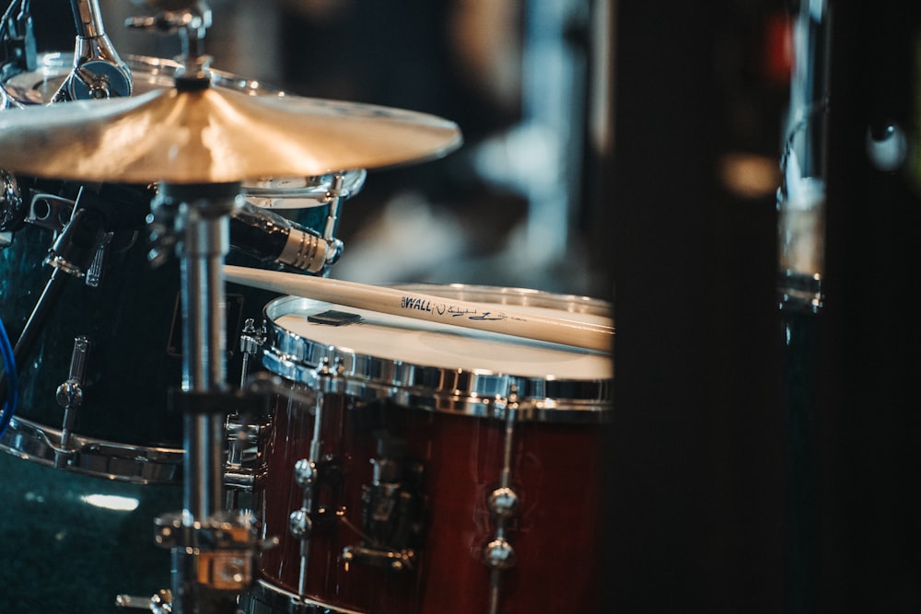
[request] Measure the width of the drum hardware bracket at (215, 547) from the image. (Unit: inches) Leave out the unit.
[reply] 2.3
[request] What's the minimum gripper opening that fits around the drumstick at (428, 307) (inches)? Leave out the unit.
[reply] 0.6
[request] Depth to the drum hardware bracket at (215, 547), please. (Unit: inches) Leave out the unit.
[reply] 30.0
